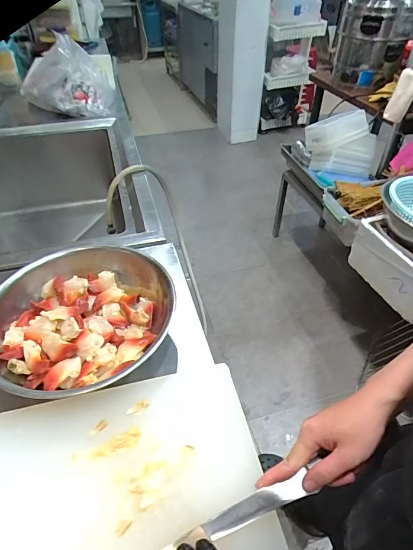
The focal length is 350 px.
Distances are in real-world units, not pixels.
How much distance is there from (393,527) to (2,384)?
1.426ft

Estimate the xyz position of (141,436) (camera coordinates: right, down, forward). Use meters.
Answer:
(-0.080, 0.201, 0.431)

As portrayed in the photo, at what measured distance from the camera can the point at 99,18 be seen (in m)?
2.049

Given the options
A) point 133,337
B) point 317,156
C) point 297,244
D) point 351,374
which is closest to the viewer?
point 133,337

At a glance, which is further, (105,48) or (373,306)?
(105,48)

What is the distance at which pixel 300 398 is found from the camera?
1379mm

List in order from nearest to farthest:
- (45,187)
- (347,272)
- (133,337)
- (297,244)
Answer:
(133,337) → (45,187) → (347,272) → (297,244)

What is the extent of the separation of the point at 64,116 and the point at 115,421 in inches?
44.67

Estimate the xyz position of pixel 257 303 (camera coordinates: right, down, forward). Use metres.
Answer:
(0.252, 0.140, 1.727)

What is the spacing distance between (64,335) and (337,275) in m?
1.660

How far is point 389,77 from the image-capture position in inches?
74.72

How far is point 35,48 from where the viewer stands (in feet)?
5.828

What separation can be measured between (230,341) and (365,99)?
141.0 cm

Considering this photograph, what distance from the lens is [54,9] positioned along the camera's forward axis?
157.6cm

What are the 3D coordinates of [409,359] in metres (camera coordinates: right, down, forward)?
(0.226, 0.095, 0.388)

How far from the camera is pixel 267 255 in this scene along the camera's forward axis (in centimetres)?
203.1

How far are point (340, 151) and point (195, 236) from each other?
887 millimetres

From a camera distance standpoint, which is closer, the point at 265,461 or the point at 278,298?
the point at 265,461

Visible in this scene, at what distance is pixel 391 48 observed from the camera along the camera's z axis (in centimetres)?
184.7

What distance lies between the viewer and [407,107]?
144.2 centimetres

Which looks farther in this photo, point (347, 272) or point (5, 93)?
point (347, 272)

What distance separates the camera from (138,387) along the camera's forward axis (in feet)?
1.585

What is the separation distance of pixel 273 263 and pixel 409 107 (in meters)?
0.948
